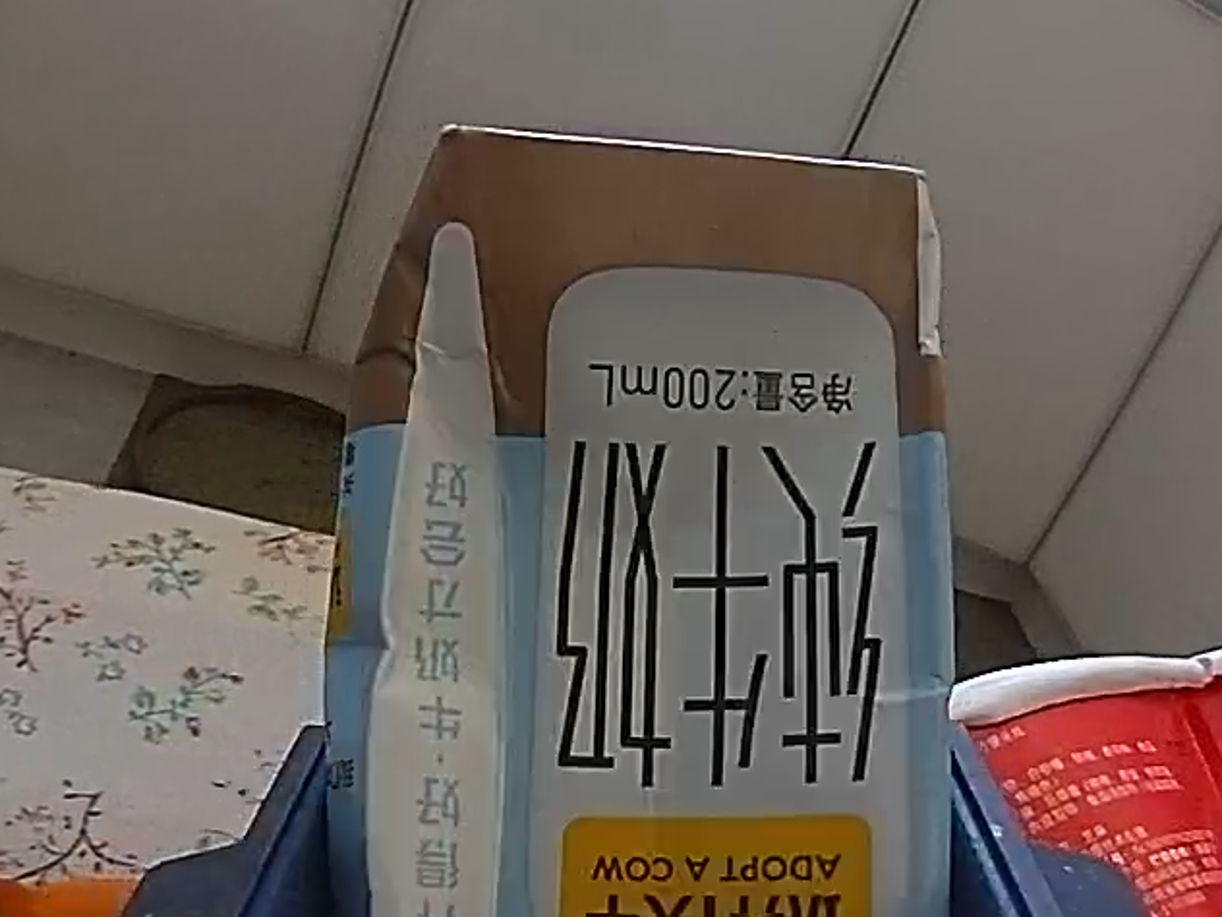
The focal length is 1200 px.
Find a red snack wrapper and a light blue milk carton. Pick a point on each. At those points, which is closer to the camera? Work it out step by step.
Red snack wrapper: at (1203, 770), depth: about 18.2 cm
Light blue milk carton: at (644, 534), depth: about 10.5 cm
Compare the depths: 10.5 < 18.2
Closer: light blue milk carton
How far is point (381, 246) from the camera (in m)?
1.03
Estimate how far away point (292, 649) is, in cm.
49.4
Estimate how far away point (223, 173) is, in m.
0.98
